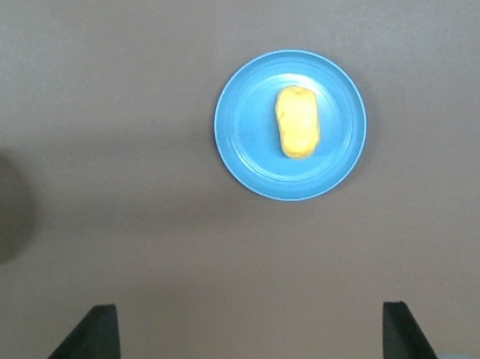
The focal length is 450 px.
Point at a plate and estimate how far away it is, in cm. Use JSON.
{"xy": [245, 124], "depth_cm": 59.9}
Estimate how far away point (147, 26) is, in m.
0.590
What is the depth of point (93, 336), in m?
0.129
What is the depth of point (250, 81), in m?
0.587
